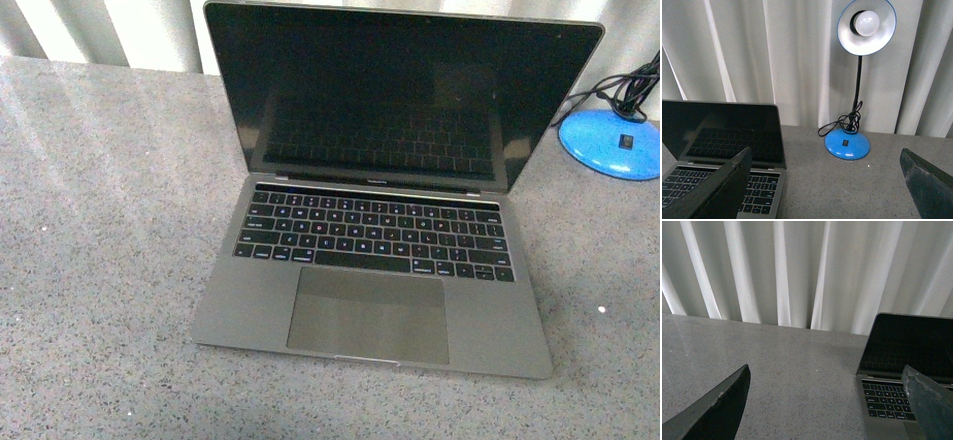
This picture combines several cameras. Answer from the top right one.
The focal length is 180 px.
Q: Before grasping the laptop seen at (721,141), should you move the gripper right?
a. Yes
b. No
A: b
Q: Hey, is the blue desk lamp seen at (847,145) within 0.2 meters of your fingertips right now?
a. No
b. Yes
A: a
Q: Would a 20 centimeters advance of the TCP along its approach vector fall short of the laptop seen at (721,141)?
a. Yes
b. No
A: a
